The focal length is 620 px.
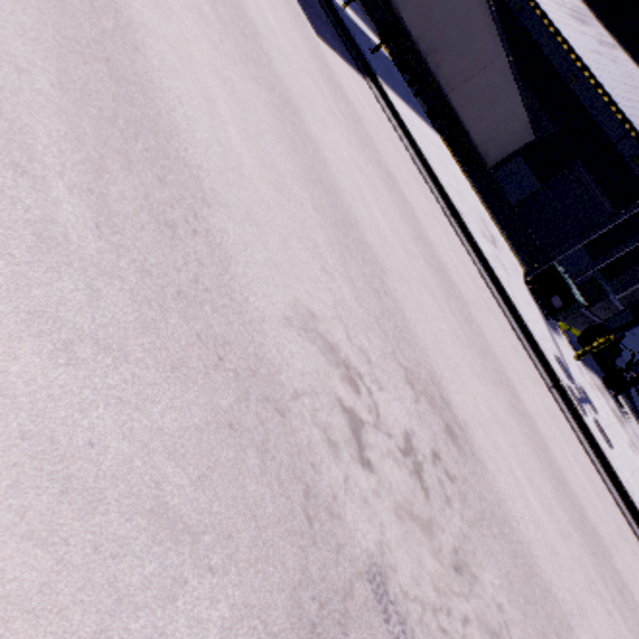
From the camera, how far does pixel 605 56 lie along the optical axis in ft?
79.0

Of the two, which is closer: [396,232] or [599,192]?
[396,232]

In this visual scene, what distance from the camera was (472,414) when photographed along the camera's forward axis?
8569 mm

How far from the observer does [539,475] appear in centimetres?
954

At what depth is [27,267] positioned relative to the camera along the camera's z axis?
3.61 m

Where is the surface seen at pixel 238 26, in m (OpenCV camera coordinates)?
(-1.29, -4.77, 9.93)

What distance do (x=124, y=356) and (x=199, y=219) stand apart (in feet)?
6.58

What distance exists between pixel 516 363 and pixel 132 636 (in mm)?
10948

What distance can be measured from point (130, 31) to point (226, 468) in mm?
4892

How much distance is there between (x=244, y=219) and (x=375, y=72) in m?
13.3

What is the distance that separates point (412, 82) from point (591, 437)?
2142cm

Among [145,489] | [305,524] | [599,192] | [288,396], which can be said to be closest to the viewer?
[145,489]

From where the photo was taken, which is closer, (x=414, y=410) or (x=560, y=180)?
(x=414, y=410)

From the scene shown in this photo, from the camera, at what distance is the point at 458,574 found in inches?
225

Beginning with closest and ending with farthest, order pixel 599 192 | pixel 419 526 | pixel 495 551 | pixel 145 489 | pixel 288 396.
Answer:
pixel 145 489, pixel 288 396, pixel 419 526, pixel 495 551, pixel 599 192

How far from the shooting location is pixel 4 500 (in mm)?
2774

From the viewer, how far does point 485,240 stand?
16945mm

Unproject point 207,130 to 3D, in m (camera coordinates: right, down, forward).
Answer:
(-1.20, -2.06, 6.69)

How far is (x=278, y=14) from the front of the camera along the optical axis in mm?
12921

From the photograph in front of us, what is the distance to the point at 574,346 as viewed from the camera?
21011 millimetres

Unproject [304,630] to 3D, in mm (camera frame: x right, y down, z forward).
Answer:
(-83, 1866, 3779)

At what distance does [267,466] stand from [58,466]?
1601mm

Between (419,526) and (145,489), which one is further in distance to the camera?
(419,526)
